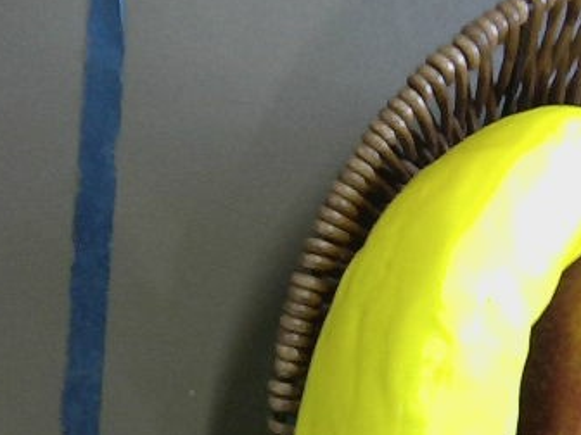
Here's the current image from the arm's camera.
Q1. Is point column 153, row 283 further away from the camera than point column 433, row 358?
A1. Yes.

Q2. From the camera, how far is point column 187, row 206? No need to be exact.
A2. 22 centimetres.

Q3. Who is nearer to the camera, point column 436, row 16 or point column 514, row 308?
A3. Point column 514, row 308.

